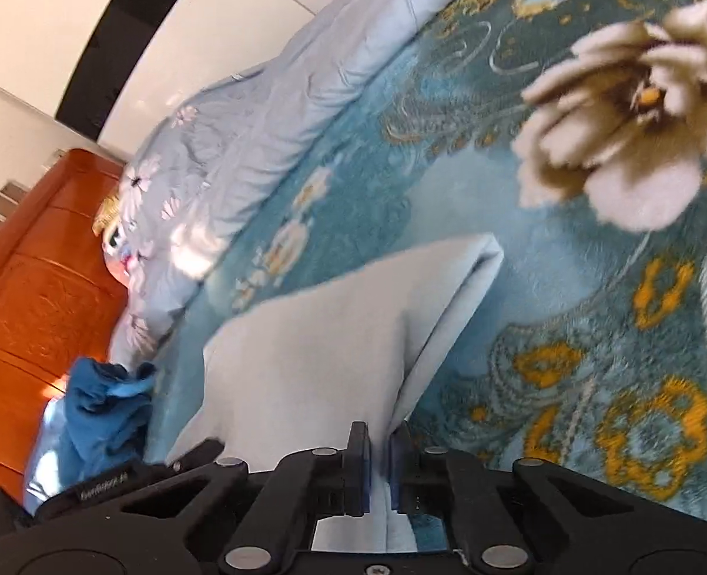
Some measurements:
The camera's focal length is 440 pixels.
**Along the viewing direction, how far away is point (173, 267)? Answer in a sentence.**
Its depth is about 28.6 inches.

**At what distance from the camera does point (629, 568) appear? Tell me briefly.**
1.7 inches.

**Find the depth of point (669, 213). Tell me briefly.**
Looks like 5.1 inches.

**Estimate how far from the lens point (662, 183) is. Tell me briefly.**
Approximately 5.4 inches.

